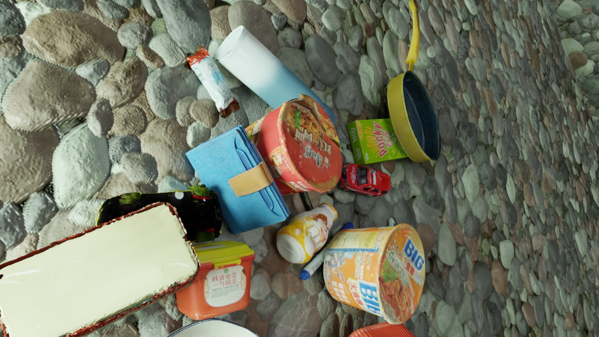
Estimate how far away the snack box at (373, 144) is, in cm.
85.7
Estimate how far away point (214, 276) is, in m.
0.48
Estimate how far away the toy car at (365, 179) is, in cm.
78.8
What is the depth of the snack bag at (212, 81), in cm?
60.9
